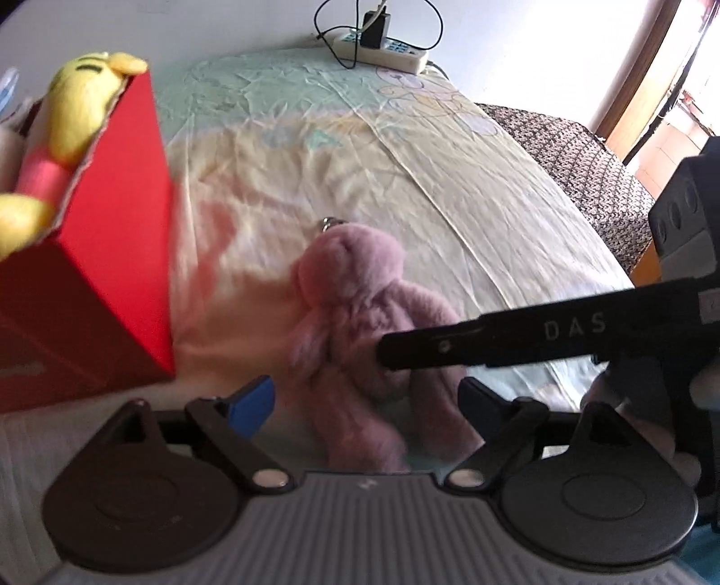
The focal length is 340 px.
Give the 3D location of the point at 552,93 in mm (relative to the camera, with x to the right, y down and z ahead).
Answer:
(566, -641, 783)

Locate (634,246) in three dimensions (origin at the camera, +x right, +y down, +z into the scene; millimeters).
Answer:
(796, -157, 766)

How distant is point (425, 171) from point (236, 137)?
0.675 feet

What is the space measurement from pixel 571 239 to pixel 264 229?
0.993ft

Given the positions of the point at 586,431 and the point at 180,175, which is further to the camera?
the point at 180,175

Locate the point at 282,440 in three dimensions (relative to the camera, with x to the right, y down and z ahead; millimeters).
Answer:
(-48, 77, 166)

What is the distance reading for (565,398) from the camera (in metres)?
0.206

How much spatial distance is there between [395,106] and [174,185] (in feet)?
0.971

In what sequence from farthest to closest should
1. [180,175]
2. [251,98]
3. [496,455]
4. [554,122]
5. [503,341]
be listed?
[554,122]
[251,98]
[180,175]
[503,341]
[496,455]

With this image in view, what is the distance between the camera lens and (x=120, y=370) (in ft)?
0.468

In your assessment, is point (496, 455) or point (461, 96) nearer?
point (496, 455)

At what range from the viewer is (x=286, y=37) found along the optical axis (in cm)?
46.8

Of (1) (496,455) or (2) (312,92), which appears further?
(2) (312,92)

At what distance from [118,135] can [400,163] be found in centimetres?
26.2

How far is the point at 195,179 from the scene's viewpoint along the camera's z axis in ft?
0.871

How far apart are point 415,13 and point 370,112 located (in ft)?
1.265

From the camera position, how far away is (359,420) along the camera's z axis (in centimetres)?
15.2

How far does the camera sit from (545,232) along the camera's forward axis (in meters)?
0.302

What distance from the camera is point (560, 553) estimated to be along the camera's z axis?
34mm

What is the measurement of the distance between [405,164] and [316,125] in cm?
11.3

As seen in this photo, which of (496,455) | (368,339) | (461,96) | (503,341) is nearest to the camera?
(496,455)

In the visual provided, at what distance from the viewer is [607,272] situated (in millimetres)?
293

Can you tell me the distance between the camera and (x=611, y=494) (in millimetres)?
43
